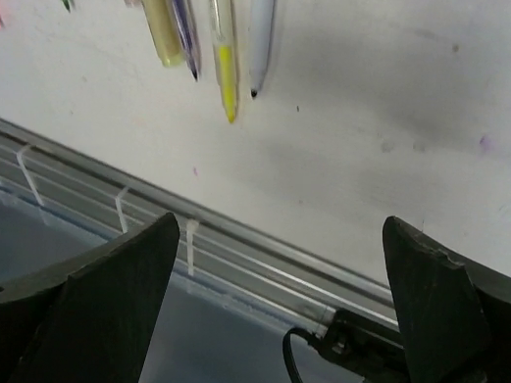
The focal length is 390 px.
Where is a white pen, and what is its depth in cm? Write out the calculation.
Position in the image: (263, 10)
Endpoints: (250, 17), (274, 20)
Span in pixels = √((274 - 250)² + (20 - 17)²) = 24 px
True span ≈ 1.1 cm
Distance = focal length · true span / span in pixels = 390 · 1.1 / 24 = 17.9 cm
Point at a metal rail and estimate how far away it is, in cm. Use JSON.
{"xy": [236, 255], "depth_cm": 30.0}
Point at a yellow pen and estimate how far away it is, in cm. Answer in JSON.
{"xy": [222, 29], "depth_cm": 17.7}
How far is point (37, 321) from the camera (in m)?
0.069
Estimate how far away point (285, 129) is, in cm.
20.5
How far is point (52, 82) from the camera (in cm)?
25.2
